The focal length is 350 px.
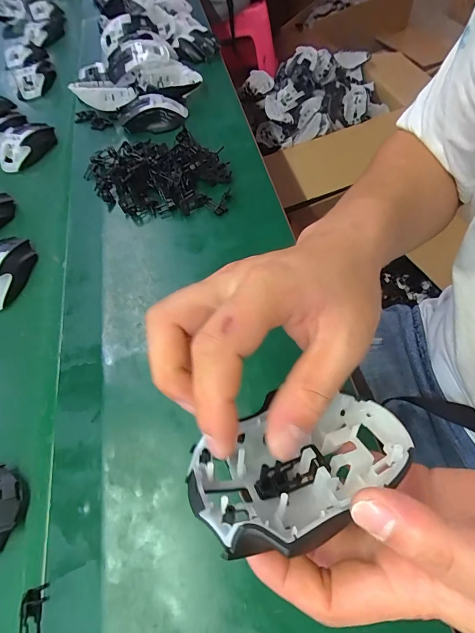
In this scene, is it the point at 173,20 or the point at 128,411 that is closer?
the point at 128,411

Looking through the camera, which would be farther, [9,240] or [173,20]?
[173,20]

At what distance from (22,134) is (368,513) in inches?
27.97

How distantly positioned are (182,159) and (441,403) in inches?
17.70

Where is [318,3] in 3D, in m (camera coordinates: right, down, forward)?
(0.381, -1.476, 1.650)

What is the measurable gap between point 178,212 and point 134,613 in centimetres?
42.9

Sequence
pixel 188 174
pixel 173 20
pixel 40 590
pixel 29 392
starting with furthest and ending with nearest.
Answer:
1. pixel 173 20
2. pixel 188 174
3. pixel 29 392
4. pixel 40 590

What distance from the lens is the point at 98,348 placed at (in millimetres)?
390

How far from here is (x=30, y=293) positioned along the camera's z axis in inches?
17.80

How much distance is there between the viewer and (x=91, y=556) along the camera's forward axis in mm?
290

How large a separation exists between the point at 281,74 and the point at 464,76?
3.094 ft

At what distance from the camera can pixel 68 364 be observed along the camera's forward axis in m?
0.385

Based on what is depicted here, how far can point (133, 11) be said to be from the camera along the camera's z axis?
25.66 inches

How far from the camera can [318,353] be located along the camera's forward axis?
0.578ft

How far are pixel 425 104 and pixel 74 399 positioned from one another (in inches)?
17.19

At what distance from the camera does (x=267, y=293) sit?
0.530 ft

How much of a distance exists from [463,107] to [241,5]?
4.446 ft

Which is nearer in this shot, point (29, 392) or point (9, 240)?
point (29, 392)

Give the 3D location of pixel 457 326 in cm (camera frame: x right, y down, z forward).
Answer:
(21.3, 1.0, 33.9)

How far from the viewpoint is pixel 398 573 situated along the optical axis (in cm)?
14.5

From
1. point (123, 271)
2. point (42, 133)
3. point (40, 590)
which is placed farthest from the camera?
point (42, 133)

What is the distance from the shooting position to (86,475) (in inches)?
12.72

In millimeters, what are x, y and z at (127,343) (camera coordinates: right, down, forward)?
(-122, 30, 391)
